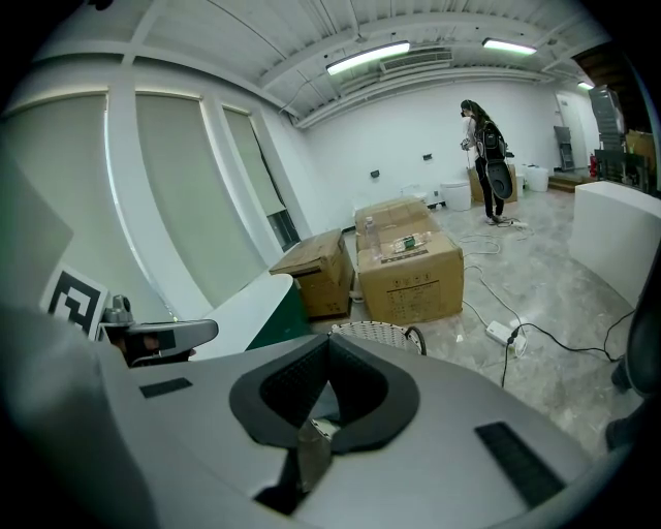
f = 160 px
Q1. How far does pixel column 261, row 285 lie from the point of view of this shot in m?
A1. 1.02 m.

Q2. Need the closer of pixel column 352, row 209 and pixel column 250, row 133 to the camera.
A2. Pixel column 250, row 133.

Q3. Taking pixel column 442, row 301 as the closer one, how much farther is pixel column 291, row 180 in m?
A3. 1.27 m.

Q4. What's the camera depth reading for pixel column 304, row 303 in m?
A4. 1.13 m.

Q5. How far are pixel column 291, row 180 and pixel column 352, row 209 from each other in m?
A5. 1.45 m.

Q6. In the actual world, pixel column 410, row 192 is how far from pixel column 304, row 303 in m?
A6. 2.79 m.

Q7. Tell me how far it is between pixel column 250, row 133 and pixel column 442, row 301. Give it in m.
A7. 2.79 m.

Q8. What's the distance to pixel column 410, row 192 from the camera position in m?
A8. 2.67 m.

